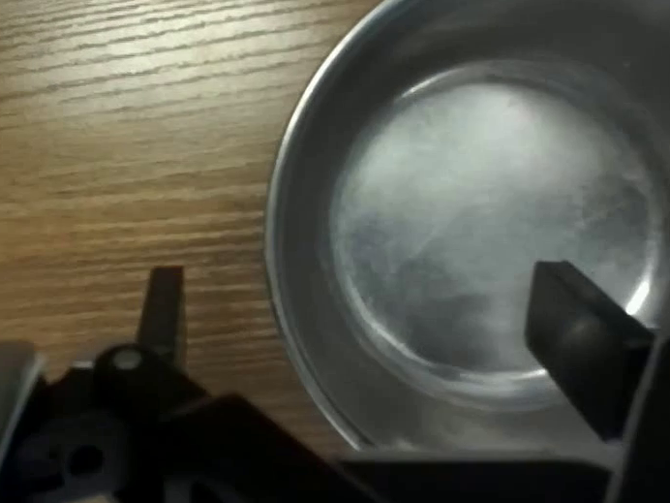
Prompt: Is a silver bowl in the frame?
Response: yep

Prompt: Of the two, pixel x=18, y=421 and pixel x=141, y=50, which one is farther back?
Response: pixel x=141, y=50

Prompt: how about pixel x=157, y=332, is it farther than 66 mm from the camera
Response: yep

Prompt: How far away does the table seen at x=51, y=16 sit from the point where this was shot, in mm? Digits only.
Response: 194

